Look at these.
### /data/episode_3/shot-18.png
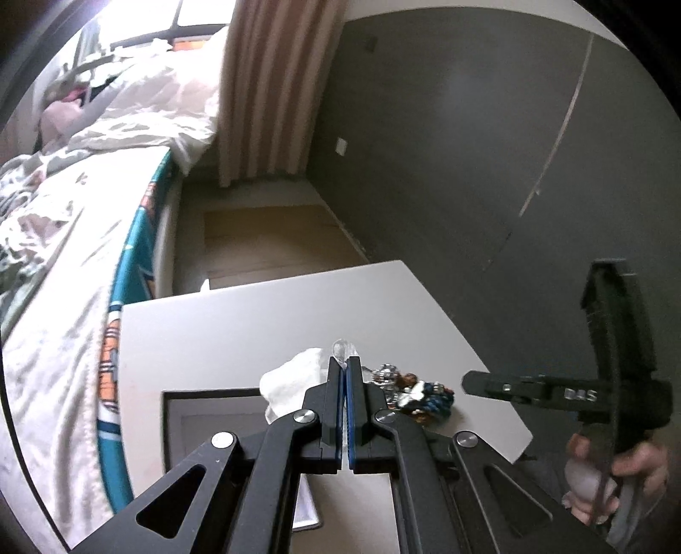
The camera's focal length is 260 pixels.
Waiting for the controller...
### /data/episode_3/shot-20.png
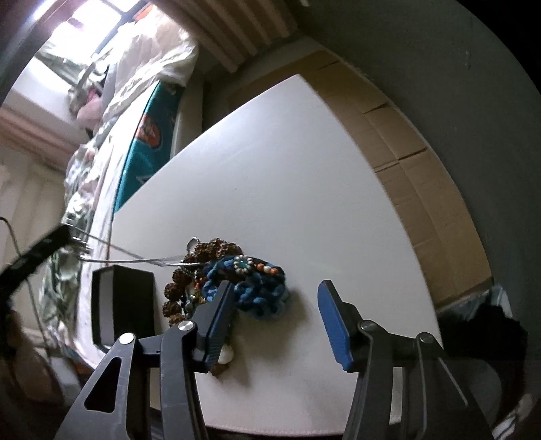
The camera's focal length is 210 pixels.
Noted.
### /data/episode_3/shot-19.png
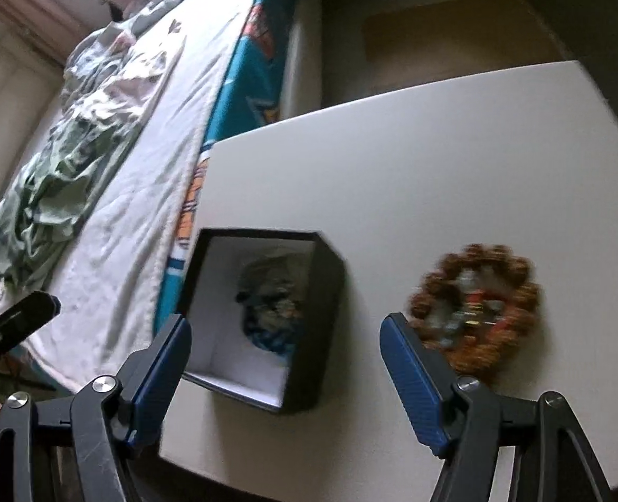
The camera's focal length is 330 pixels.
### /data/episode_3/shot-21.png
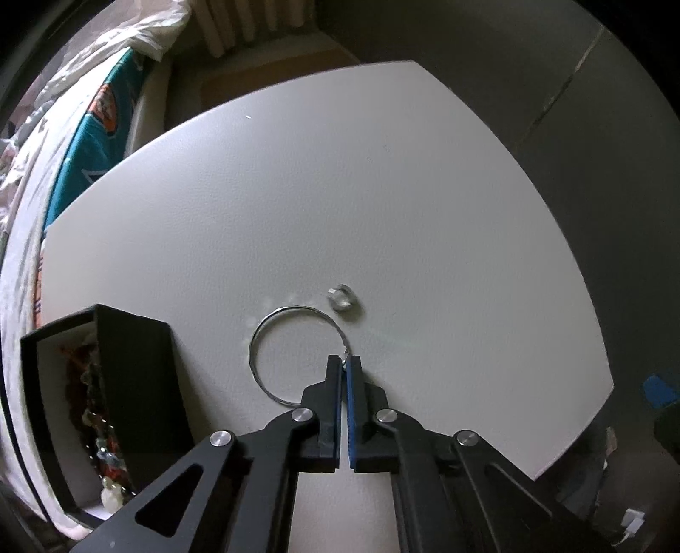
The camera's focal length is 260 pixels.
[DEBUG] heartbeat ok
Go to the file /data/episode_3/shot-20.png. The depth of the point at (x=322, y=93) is 73.8 cm.
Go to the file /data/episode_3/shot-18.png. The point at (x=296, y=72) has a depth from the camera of 103.5 cm.
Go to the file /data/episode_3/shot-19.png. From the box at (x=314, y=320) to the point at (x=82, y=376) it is 34.2 cm.
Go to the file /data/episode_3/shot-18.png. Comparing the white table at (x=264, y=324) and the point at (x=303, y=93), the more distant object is the point at (x=303, y=93).
